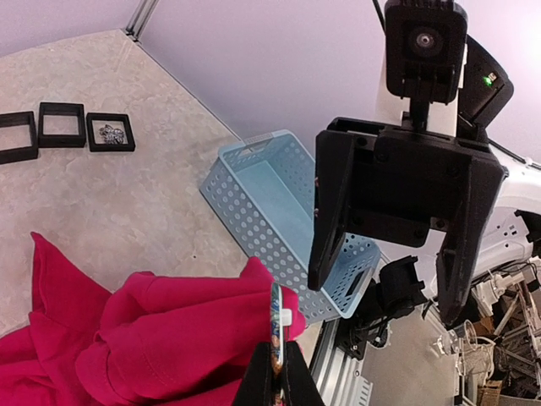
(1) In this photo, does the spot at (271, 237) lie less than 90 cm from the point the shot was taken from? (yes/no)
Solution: Yes.
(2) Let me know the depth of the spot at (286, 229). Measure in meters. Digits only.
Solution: 0.521
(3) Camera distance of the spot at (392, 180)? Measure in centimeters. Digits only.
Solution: 15.3
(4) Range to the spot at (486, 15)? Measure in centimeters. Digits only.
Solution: 34.3
